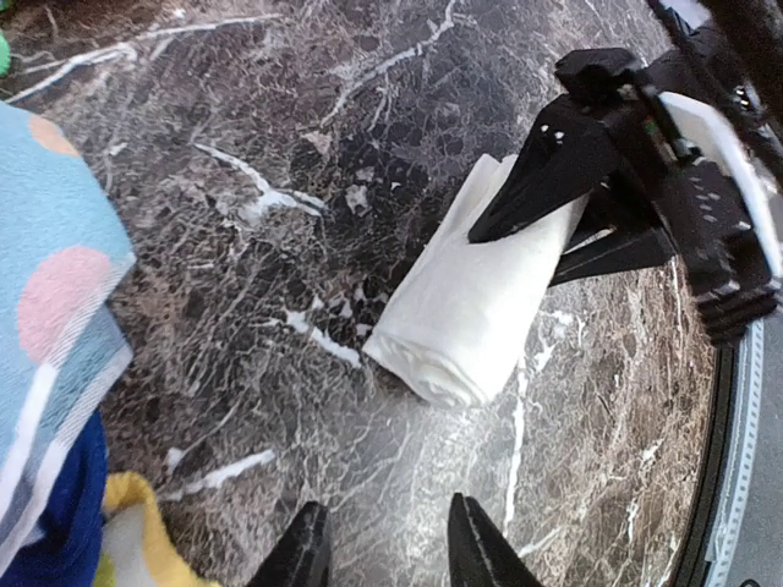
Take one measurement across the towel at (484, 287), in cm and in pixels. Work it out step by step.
True span ≈ 5.7 cm
Edge pixels: (425, 251), (534, 317)
Apparent span = sqrt((534 - 425)^2 + (317 - 251)^2) = 127 px
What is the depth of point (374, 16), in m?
0.235
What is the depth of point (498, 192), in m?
0.184
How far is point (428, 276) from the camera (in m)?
0.174
